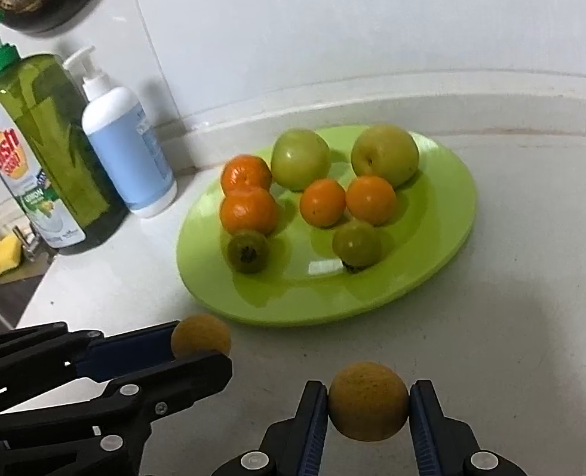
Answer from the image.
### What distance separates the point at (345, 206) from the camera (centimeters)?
24.9 cm

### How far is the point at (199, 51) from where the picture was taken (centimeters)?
33.2 cm

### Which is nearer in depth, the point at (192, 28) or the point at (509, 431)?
the point at (509, 431)

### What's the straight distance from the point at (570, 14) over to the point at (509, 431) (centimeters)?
35.1 cm

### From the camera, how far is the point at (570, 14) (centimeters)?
22.1 cm

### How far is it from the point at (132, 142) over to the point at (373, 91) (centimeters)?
22.9 cm

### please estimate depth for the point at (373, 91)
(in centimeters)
32.8 cm

